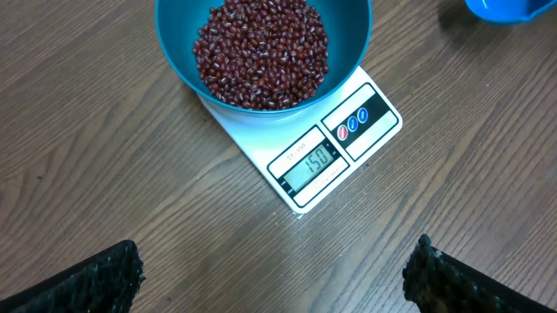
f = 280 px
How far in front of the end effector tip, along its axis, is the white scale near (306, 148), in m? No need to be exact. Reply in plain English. About 0.19 m, forward only.
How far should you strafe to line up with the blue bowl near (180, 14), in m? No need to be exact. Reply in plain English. Just about 0.08 m to the left.
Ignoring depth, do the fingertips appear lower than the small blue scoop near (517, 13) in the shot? Yes.
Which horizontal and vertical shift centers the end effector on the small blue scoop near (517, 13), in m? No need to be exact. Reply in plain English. Adjust 0.25 m to the right and 0.08 m up.
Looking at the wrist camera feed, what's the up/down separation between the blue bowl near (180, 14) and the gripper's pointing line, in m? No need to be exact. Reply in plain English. Offset is 0.08 m up.
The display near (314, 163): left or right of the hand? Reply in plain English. Right!
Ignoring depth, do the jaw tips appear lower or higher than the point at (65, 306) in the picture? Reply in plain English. The jaw tips are higher in the picture.
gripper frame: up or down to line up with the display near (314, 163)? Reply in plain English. For pointing at the display near (314, 163), the required vertical shift in the end effector's frame is down.
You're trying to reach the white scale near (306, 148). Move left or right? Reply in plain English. Right, that's it.
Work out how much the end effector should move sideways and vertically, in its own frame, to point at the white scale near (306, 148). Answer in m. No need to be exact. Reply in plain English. The sideways and vertical offset from the gripper's axis to the white scale near (306, 148) is 0.03 m to the right and 0.05 m down.
